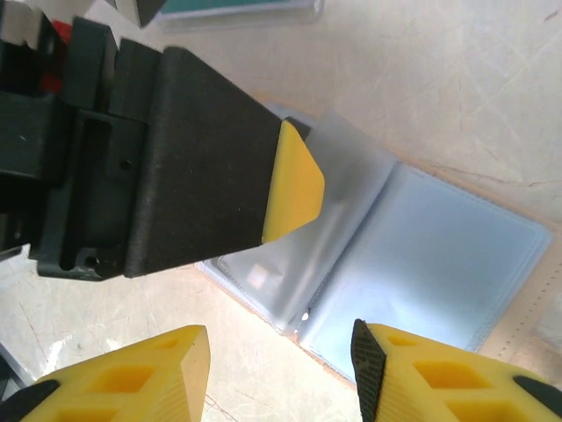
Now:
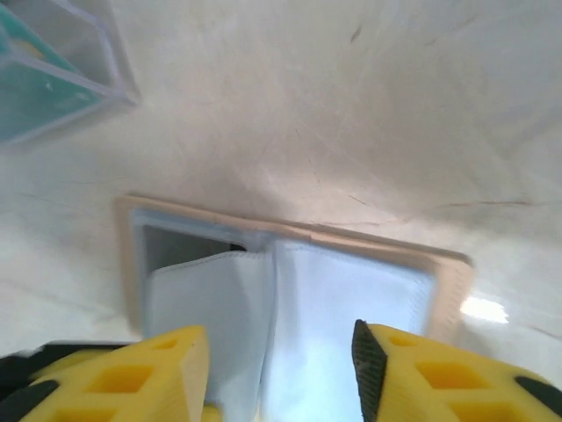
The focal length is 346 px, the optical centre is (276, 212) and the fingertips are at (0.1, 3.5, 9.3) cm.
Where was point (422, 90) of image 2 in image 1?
out of view
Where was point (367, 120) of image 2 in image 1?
[531, 87]
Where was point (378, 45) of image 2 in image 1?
out of view
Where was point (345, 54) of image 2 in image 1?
[535, 28]
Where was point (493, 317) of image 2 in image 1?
out of view
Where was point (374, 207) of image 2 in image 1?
[505, 165]
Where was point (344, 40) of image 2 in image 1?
[539, 17]
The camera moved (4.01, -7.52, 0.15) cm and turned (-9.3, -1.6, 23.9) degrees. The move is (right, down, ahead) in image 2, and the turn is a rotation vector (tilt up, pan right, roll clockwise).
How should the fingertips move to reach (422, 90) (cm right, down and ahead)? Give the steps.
Same point in image 1: out of view, so can't triangulate
Estimated depth ≈ 10.9 cm
Right of the camera = (x - centre x) × depth / focal length = (422 - 276) × 10.9 / 346 = 4.6 cm
Down from the camera = (y - centre y) × depth / focal length = (90 - 212) × 10.9 / 346 = -3.8 cm
Offset = (right, down, depth) - fingertips = (4.6, -3.8, 10.9) - (0.1, 3.5, 9.3) = (4.5, -7.3, 1.6) cm
If I closed now, would that point be between the fingertips? no
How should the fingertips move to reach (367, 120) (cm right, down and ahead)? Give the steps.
Same point in image 1: (531, 87)
Lens distortion: small
Without the rotation = (531, 87) rotated by (9.3, 1.6, -23.9) degrees = (479, -94)
Parallax in y = -94 - 120 = -214 px
Pixels from centre = -94 - 212 = -306 px
Depth = (focal length × move down - pixels from centre × move ahead) / parallax = (346 × (-7.52) - (-306) × 0.15) / (-214) = (-2601.92 - (-45.9)) / (-214) = -2556.02 / (-214) = 11.9 cm
Right of the camera = (x - centre x) × depth / focal length = (367 - 276) × 11.9 / 346 = 3.1 cm
Down from the camera = (y - centre y) × depth / focal length = (120 - 212) × 11.9 / 346 = -3.2 cm
Offset = (right, down, depth) - fingertips = (3.1, -3.2, 11.9) - (0.1, 3.5, 9.3) = (3.0, -6.7, 2.6) cm
If I closed now, would that point be between the fingertips? no
